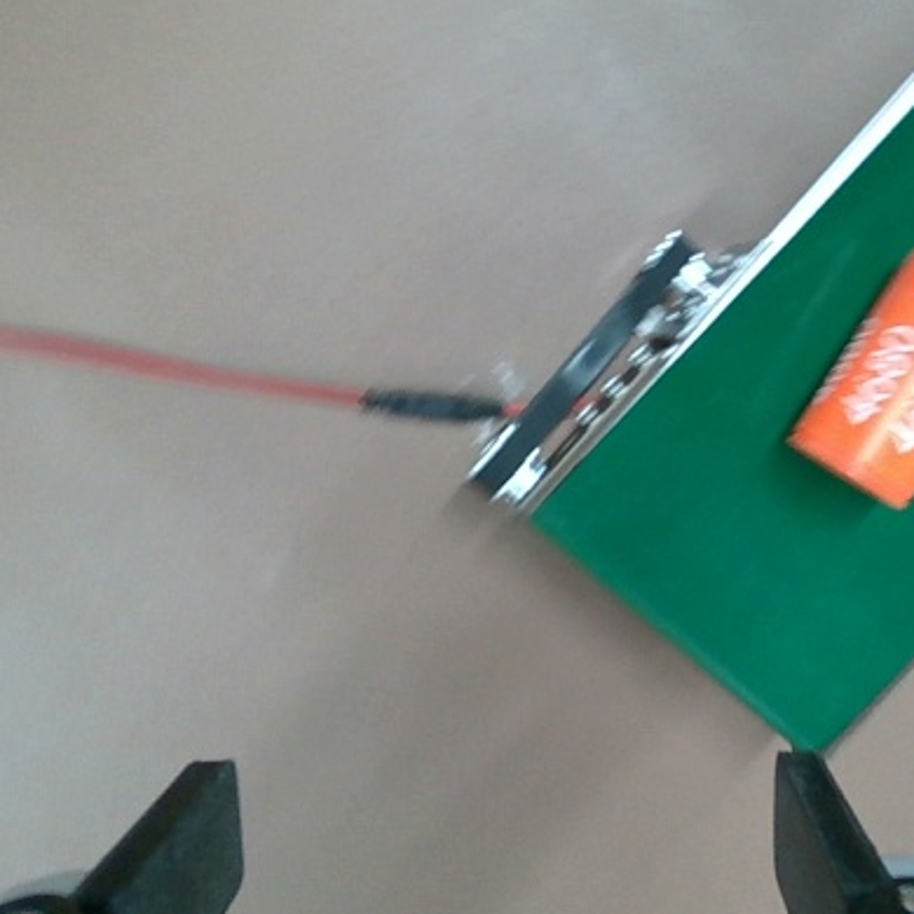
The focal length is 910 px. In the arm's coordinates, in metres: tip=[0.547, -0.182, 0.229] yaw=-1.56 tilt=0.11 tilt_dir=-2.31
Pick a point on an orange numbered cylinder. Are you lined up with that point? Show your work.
Orange numbered cylinder: at (912, 378)
Where the gripper would land: (503, 491)
Gap right in the image ≈ 0.141 m
Gap up in the image ≈ 0.055 m
Image right, in the arm's axes = (cos(yaw), sin(yaw)) = (cos(-1.56), sin(-1.56)) = (0.011, -1.000)
Image up, in the arm's axes = (-sin(yaw), cos(yaw)) = (1.000, 0.011)
Move = gap right · image right + gap up · image up = 0.141 · (0.011, -1.000) + 0.055 · (1.000, 0.011) = (0.057, -0.140) m
Target = tip + move = (0.547, -0.182) + (0.057, -0.140) = (0.604, -0.322) m
Distance to move = √(0.057² + (-0.140)²) = 0.151 m
Lined up (within 0.02 m)? 0.151 ≥ 0.02, so no
